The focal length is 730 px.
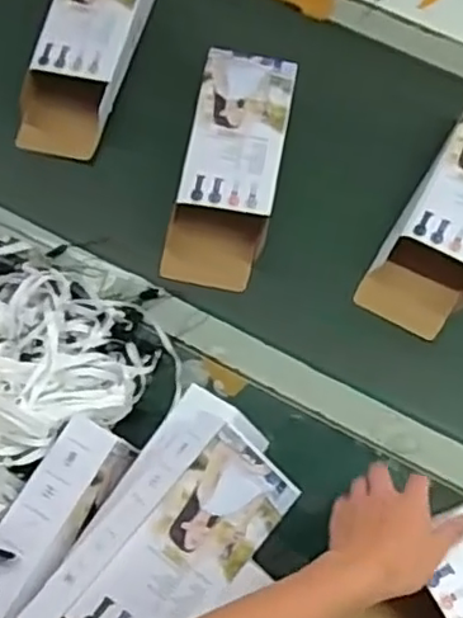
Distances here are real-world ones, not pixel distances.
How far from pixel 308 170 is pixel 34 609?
2.138 feet

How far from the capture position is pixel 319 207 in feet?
3.254

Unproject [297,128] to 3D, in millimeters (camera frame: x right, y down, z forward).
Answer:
(85, -229, 960)

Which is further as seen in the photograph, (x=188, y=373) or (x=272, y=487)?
(x=188, y=373)

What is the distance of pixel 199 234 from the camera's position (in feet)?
2.691

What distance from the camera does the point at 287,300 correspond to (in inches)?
40.55

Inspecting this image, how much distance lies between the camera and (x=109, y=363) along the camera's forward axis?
2.235 ft

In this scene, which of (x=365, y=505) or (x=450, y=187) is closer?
(x=365, y=505)

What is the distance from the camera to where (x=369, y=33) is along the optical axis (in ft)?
2.950

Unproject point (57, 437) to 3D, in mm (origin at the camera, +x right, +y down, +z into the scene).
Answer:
(-151, 112, 621)

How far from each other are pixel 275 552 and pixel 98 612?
0.218m

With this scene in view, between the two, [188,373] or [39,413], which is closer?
[39,413]

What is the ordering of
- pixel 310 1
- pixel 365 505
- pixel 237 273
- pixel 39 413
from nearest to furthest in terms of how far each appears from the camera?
pixel 365 505 < pixel 39 413 < pixel 237 273 < pixel 310 1

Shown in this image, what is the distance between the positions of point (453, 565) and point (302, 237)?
54.9cm

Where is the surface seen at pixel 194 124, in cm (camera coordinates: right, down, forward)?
(-3.9, -19.0, 77.9)

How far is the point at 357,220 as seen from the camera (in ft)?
3.266

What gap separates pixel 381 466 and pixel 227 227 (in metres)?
0.341

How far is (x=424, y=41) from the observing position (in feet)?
2.944

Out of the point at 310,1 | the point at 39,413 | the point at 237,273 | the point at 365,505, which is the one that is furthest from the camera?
the point at 310,1

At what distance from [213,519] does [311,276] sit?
525 millimetres

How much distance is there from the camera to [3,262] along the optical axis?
0.765m

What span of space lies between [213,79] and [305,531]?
0.480m

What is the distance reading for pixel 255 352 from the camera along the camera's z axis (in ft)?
2.405
